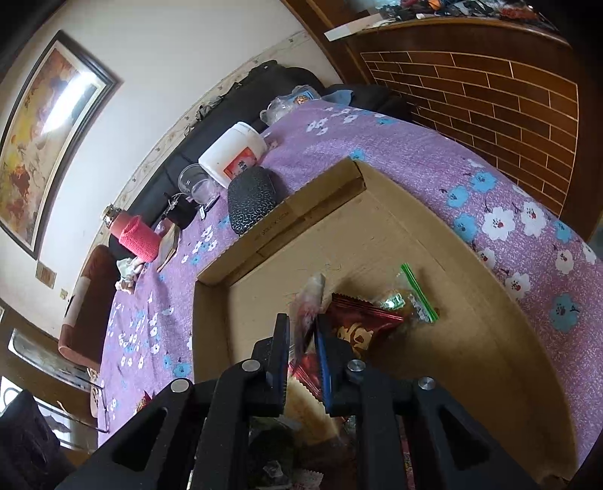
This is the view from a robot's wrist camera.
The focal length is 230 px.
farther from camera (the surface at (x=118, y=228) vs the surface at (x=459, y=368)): the surface at (x=118, y=228)
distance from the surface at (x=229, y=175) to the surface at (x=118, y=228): 33.2 cm
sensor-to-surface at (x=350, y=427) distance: 10.4 cm
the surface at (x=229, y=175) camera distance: 37.0 cm
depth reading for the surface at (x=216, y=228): 35.8 cm
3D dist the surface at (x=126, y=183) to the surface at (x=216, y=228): 156.8 cm
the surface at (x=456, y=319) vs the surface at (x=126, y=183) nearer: the surface at (x=456, y=319)
